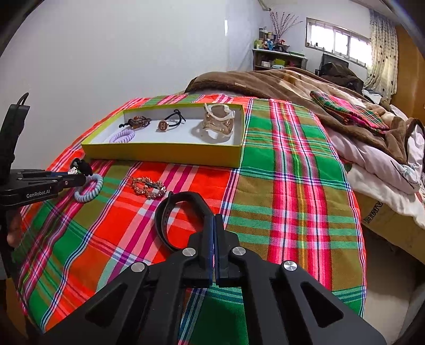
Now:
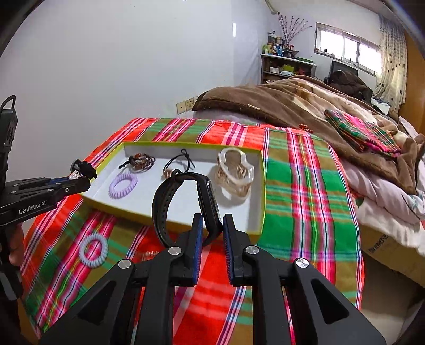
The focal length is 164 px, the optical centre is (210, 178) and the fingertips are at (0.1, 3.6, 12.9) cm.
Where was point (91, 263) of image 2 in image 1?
[84, 197]
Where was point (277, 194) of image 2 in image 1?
[258, 136]
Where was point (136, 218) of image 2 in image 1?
[132, 157]
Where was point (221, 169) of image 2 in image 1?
[207, 114]
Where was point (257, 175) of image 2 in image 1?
[239, 125]
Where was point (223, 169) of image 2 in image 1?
[209, 113]
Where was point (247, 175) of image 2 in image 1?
[229, 114]
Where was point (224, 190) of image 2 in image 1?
[210, 131]
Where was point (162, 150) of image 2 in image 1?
[157, 112]
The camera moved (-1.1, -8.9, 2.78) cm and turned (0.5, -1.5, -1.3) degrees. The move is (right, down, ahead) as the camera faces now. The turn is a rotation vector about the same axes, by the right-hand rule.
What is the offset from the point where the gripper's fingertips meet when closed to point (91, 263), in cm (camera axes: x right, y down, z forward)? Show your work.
Match in image 1: (84, 197)
Lens distortion: too large to triangulate
Depth ~ 15.0 cm
Right of the camera ~ -15.7 cm
Down from the camera ~ 11.2 cm
From the fingertips = (right, down, depth) - fingertips = (-15.7, 11.2, 15.0) - (0.1, 3.6, 12.9) = (-15.8, 7.6, 2.1) cm
Would the fingertips close on that exact spot? no
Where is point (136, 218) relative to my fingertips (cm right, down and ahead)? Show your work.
Match in image 1: (132, 157)
Lens distortion: too large to triangulate
Depth ~ 18.7 cm
Right of the camera ~ -9.4 cm
Down from the camera ~ 5.0 cm
From the fingertips = (right, down, depth) - fingertips = (-9.4, 5.0, 18.7) - (0.1, 3.6, 12.9) = (-9.5, 1.4, 5.8) cm
Would the fingertips close on that exact spot? no
